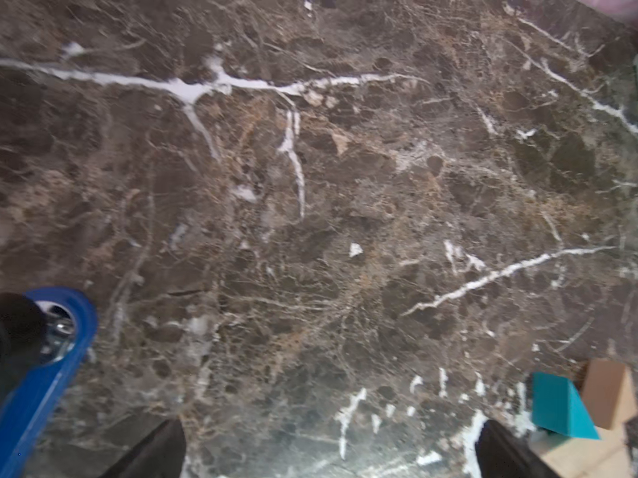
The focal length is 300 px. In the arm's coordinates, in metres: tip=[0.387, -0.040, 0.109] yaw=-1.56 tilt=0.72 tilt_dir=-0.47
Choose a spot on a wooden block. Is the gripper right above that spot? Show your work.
Wooden block: pixel (593, 462)
Going straight down, the gripper lands at: (270, 379)
Offset right in the image ≈ 0.281 m
Offset up in the image ≈ -0.083 m
Image right, in the arm's axes = (cos(yaw), sin(yaw)) = (cos(-1.56), sin(-1.56)) = (0.011, -1.000)
Image up, in the arm's axes = (-sin(yaw), cos(yaw)) = (1.000, 0.011)
Move = offset right × image right + offset up × image up = 0.281 × (0.011, -1.000) + (-0.083) × (1.000, 0.011) = (-0.080, -0.282) m
New position = tip + move = (0.387, -0.040) + (-0.080, -0.282) = (0.307, -0.322) m
Distance to move = √((-0.080)² + (-0.282)²) = 0.293 m
Lined up (within 0.02 m)? 0.293 ≥ 0.02, so no
